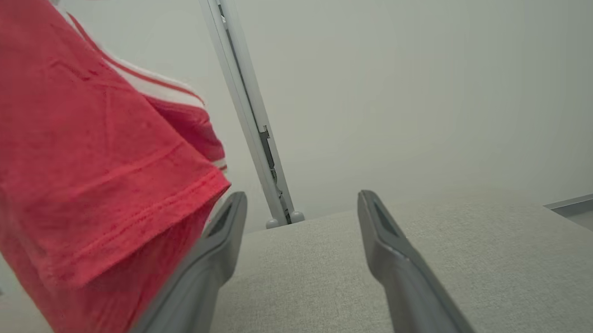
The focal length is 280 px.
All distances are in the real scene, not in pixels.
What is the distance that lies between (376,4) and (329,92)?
0.715 ft

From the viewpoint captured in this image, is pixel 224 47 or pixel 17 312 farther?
pixel 224 47

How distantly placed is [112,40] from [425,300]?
812 mm

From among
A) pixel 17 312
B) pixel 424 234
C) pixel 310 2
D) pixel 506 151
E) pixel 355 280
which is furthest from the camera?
pixel 506 151

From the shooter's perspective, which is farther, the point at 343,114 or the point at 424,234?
the point at 343,114

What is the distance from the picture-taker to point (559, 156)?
72.4 cm

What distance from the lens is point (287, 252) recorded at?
38.7cm

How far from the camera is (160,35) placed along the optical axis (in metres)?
0.65

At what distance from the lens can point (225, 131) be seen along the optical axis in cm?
70.5

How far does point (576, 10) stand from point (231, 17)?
2.672 ft

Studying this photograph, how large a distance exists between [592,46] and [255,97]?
2.764ft

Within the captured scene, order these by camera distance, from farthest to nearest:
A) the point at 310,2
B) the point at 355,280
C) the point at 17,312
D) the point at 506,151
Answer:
the point at 506,151 → the point at 310,2 → the point at 17,312 → the point at 355,280

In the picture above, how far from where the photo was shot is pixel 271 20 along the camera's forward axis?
642 mm

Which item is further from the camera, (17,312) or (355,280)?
(17,312)

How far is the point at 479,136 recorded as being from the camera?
28.02 inches

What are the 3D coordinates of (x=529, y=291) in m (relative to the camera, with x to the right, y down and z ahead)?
(0.215, 0.116, 0.242)

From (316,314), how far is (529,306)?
0.19 meters

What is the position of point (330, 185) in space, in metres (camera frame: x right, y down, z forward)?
(0.094, 0.051, 0.756)

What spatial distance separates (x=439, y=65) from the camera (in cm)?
66.4

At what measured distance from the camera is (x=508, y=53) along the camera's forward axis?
0.65 meters

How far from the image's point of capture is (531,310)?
225mm

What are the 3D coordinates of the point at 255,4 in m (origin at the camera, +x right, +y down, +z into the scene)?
(-0.094, -0.368, 0.632)

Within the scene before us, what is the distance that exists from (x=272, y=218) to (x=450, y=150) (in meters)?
0.52
